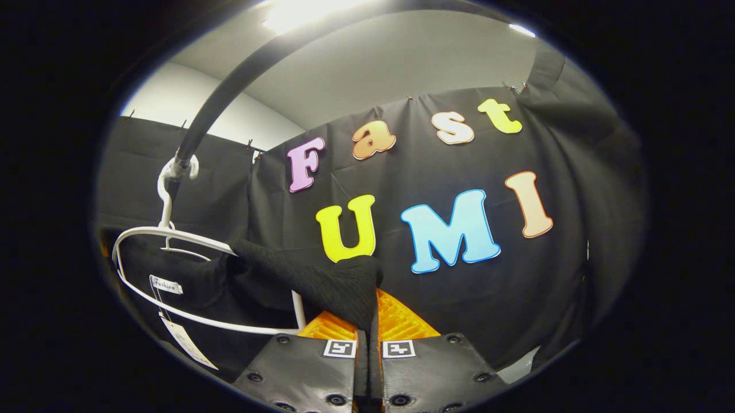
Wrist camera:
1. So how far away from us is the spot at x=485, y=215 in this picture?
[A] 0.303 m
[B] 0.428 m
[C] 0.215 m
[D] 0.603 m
D
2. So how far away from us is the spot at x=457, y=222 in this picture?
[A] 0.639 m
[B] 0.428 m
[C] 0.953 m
A
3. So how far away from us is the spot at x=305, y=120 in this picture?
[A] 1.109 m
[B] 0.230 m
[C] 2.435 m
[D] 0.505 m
C
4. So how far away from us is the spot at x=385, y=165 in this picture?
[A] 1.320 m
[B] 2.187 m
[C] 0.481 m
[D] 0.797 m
D
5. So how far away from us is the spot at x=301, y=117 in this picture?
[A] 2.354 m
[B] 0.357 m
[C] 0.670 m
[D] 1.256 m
A
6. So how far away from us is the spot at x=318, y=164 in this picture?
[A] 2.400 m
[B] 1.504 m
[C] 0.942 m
C
